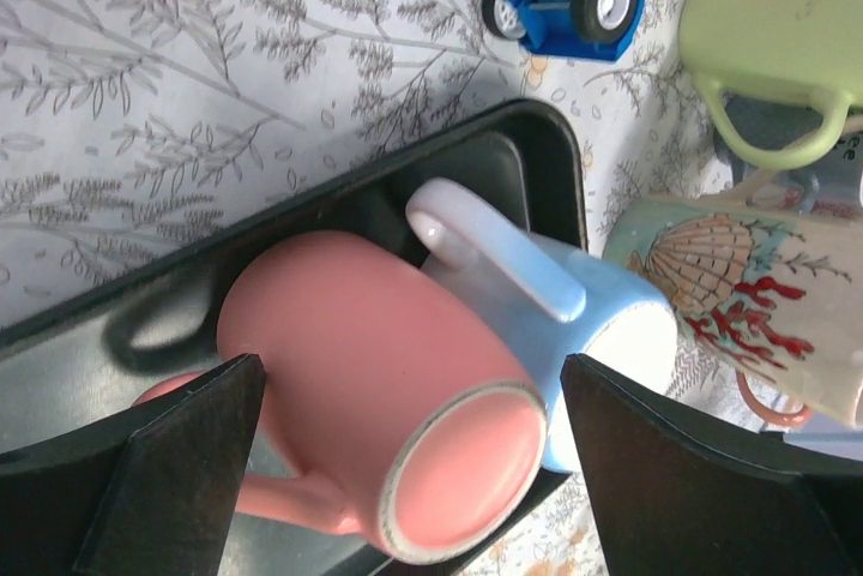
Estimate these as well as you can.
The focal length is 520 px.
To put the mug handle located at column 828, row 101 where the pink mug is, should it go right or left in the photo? Left
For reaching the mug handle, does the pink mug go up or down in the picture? Up
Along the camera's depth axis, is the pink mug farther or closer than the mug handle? Closer
